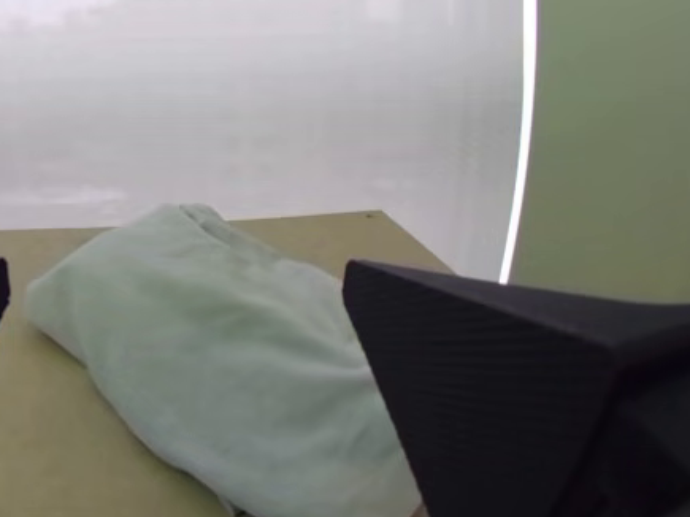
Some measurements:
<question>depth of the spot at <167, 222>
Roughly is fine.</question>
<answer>Relative to the camera, the spot at <167, 222> sits at a depth of 372 millimetres.</answer>
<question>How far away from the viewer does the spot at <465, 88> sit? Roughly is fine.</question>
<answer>Seen from the camera, the spot at <465, 88> lies at a depth of 741 millimetres.</answer>
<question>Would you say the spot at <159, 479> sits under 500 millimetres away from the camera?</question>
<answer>yep</answer>
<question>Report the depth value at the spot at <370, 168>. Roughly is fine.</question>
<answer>The image puts the spot at <370, 168> at a depth of 735 millimetres.</answer>
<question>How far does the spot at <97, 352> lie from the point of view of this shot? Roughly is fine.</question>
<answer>Seen from the camera, the spot at <97, 352> lies at a depth of 296 millimetres.</answer>
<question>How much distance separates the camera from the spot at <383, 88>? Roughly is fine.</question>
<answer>From the look of it, the spot at <383, 88> is 695 millimetres from the camera.</answer>
